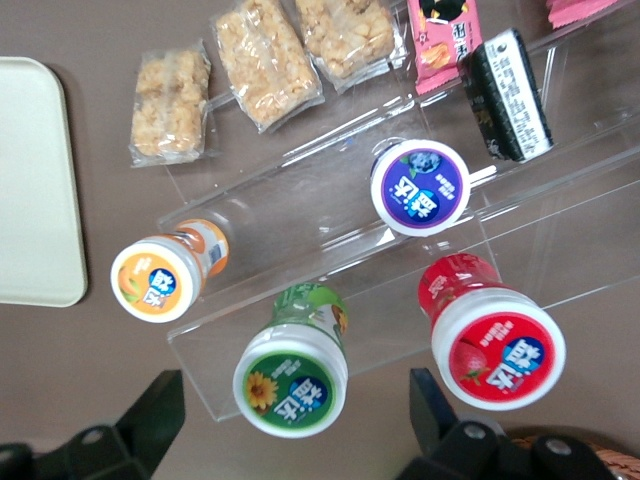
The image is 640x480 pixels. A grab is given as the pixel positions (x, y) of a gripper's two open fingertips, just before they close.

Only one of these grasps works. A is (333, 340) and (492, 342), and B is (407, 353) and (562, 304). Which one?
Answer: B

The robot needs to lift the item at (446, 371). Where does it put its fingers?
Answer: [[418, 360], [551, 290]]

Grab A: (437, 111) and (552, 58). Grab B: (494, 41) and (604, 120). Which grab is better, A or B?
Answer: A

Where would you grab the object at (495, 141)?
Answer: [[481, 36], [522, 166]]

